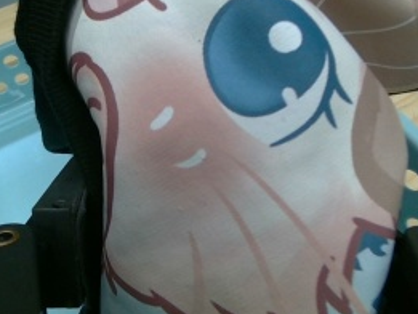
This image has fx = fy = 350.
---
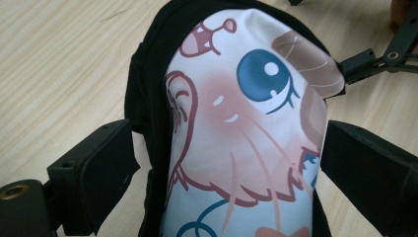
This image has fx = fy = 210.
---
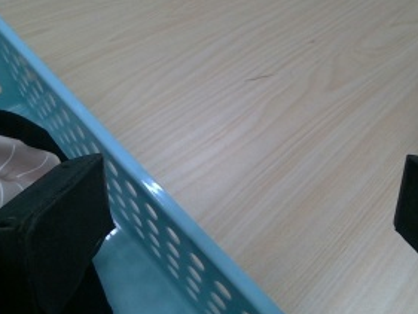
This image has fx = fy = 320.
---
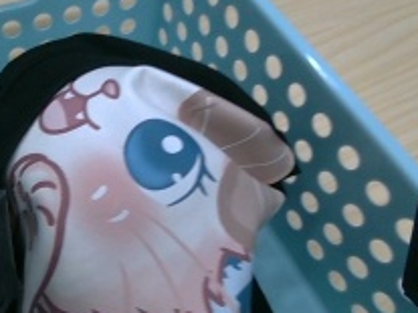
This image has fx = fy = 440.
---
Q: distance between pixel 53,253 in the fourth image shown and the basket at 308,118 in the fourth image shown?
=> approx. 10.3 centimeters
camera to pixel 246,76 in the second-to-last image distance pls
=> approx. 30.7 centimeters
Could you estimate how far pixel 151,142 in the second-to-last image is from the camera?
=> approx. 25.5 centimeters
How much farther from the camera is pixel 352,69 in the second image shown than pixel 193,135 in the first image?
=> 9.7 centimeters
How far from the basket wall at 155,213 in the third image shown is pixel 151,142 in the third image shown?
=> approx. 12.0 centimeters
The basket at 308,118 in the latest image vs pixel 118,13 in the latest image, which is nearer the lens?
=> the basket at 308,118 in the latest image
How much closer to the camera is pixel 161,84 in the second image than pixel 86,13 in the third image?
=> 26.6 centimeters
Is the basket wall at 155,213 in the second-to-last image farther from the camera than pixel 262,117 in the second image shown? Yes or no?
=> yes
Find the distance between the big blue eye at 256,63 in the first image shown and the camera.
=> approx. 5.5 centimeters
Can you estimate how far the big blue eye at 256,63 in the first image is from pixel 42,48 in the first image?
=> approx. 4.2 centimeters
